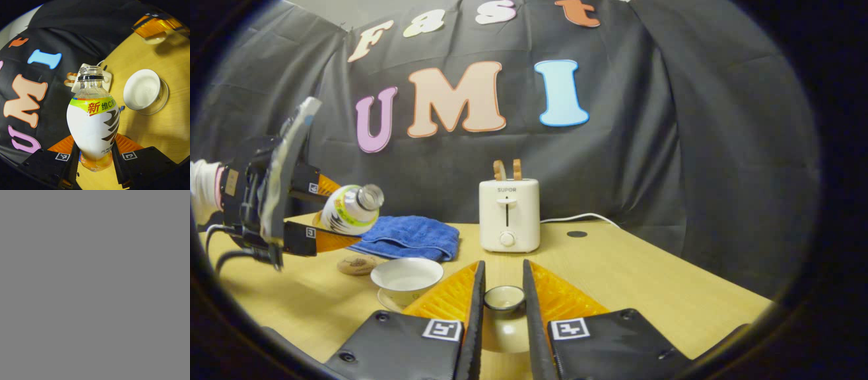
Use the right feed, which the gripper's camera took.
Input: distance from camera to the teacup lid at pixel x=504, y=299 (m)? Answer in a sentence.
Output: The z-distance from the camera to the teacup lid at pixel x=504, y=299 is 0.117 meters.
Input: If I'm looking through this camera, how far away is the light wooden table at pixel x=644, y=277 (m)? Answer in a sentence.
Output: In camera coordinates, the light wooden table at pixel x=644, y=277 has a depth of 0.303 meters.
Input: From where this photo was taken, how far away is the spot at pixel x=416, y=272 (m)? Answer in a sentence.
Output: From the viewpoint of this photo, the spot at pixel x=416, y=272 is 0.228 meters away.
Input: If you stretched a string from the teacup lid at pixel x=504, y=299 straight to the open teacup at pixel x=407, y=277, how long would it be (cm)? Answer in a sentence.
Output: The open teacup at pixel x=407, y=277 lies at a distance from the teacup lid at pixel x=504, y=299 of about 17.3 centimeters.
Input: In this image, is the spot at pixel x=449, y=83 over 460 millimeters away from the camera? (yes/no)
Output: yes
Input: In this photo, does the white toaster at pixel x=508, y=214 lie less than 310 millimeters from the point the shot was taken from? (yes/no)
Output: no
